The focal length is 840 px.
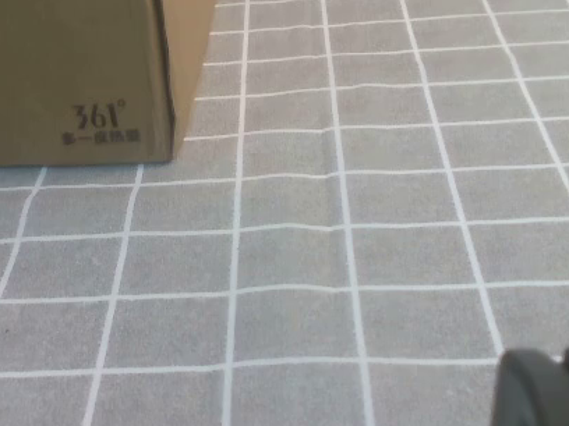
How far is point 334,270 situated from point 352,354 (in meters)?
0.046

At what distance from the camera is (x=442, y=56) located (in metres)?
0.480

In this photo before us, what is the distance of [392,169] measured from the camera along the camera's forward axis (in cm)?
39.6

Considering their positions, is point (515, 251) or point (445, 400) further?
point (515, 251)

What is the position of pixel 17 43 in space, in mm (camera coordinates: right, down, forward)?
(-117, -74, 367)

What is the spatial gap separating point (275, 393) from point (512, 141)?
19.0 cm

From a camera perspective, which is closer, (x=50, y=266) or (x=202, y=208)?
(x=50, y=266)

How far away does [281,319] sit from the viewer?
1.048 feet

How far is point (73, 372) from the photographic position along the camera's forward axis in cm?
30.0

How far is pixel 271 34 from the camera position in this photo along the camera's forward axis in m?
0.512

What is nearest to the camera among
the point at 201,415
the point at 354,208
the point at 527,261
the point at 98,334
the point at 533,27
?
the point at 201,415

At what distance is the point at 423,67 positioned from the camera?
18.55 inches

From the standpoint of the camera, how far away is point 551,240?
1.156ft

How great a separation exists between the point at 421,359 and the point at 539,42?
10.04 inches

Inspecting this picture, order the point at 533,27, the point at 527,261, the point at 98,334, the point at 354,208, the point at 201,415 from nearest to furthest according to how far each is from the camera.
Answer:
the point at 201,415 → the point at 98,334 → the point at 527,261 → the point at 354,208 → the point at 533,27

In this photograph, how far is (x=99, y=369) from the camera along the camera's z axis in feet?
0.988

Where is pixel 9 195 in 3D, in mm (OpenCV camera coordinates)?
(-130, -8, 389)

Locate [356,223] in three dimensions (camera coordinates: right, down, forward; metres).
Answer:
(0.031, 0.005, 0.365)

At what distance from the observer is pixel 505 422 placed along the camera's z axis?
11.2 cm

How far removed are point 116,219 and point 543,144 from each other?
0.203 metres

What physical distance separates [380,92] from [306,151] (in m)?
0.066

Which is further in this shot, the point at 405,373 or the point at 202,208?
the point at 202,208

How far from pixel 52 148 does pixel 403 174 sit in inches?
6.62
